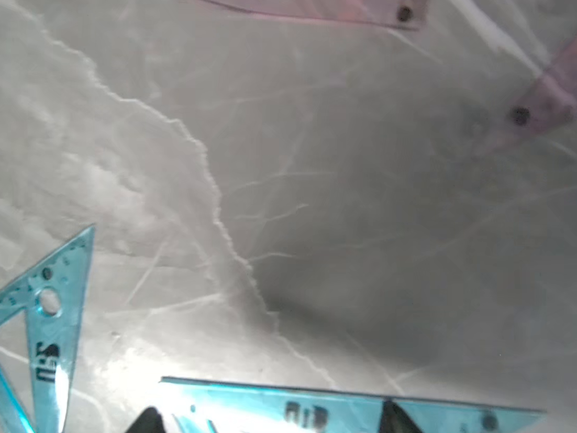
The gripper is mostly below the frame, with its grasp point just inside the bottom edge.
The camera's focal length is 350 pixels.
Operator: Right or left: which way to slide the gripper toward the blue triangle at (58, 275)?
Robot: left
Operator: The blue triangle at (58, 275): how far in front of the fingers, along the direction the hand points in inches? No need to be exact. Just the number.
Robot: 2
